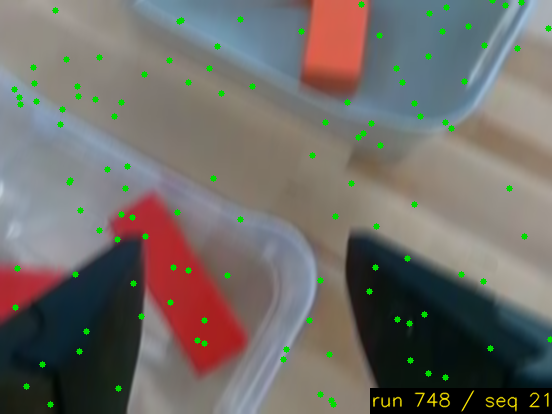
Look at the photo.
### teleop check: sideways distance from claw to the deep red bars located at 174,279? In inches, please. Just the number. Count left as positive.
+0.9

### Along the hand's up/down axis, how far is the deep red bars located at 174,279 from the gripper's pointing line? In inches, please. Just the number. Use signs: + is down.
+3.6

